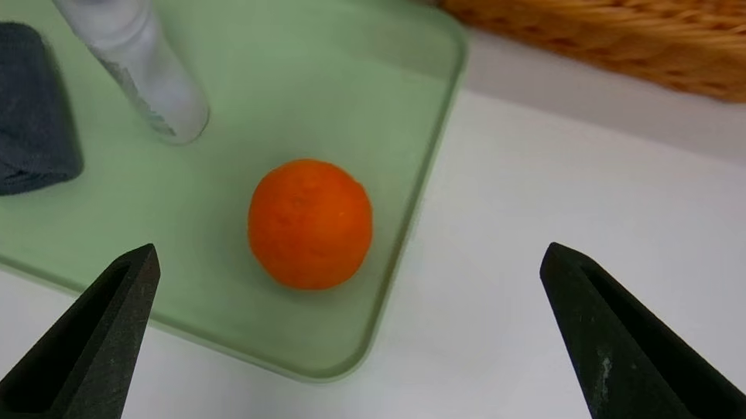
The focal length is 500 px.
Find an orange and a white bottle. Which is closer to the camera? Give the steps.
Orange: at (309, 233), depth ≈ 26.4 cm
White bottle: at (117, 24), depth ≈ 23.9 cm
Comparison: 23.9 < 26.4
Closer: white bottle
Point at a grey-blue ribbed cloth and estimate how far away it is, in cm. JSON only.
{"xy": [24, 157], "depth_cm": 31.4}
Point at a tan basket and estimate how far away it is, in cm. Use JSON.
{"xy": [712, 47], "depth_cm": 25.4}
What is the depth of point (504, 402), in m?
0.308
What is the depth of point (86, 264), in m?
0.344
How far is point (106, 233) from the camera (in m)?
0.347
